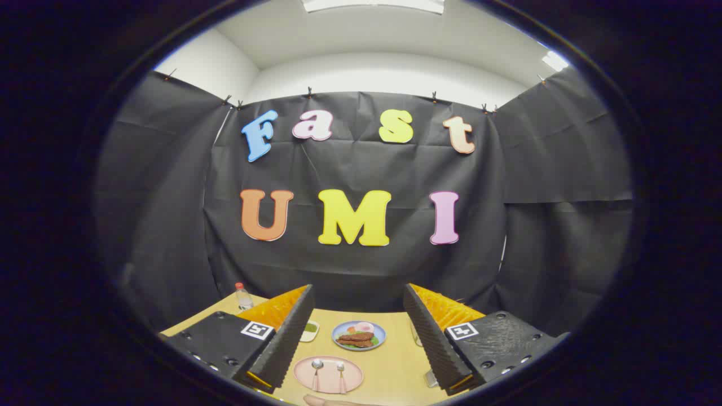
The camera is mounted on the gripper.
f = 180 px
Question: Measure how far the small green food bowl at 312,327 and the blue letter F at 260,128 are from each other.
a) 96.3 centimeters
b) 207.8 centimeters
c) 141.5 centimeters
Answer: c

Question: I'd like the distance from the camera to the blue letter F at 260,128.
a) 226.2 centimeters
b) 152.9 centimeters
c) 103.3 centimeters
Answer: c

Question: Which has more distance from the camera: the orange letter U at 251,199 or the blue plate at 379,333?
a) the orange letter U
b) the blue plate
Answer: a

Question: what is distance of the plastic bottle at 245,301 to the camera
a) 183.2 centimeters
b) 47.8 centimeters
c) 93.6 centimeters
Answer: b

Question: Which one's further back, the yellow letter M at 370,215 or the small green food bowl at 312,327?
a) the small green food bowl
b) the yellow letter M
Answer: b

